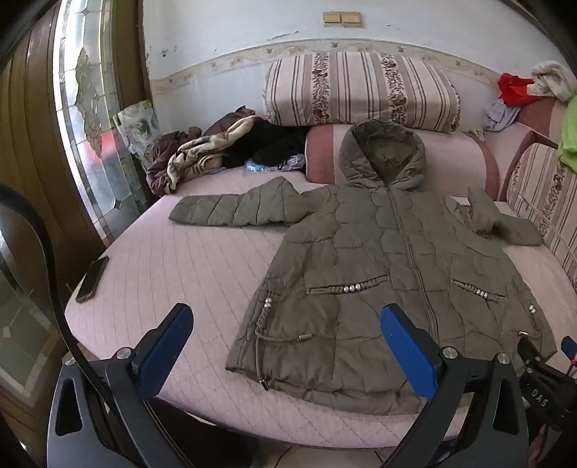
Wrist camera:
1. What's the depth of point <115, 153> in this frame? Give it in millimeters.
857 millimeters.
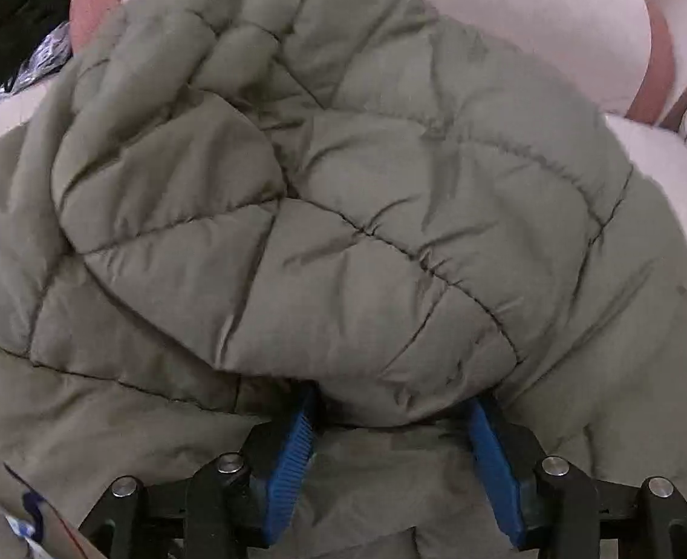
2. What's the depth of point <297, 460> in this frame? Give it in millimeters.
83 millimeters.
